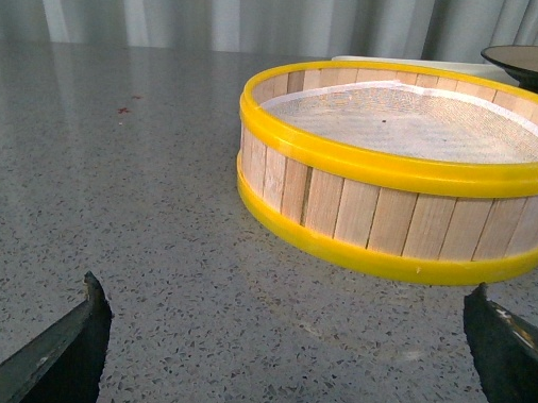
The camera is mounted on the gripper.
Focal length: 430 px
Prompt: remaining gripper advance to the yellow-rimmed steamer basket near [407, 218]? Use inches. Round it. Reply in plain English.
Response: The forward offset of the yellow-rimmed steamer basket near [407, 218] from the gripper's fingertips along the gripper's pointing direction is 4 inches.

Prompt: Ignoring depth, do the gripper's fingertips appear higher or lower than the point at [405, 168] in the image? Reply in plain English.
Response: The gripper's fingertips are lower in the image.

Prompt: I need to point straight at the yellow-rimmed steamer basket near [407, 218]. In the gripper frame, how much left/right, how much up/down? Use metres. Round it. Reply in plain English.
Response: In the tool frame, pointing the fingers straight at the yellow-rimmed steamer basket near [407, 218] calls for a shift of 0.07 metres to the right and 0.03 metres down.

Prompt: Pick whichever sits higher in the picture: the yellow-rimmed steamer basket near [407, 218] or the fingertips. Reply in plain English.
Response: The yellow-rimmed steamer basket near [407, 218] is higher in the picture.

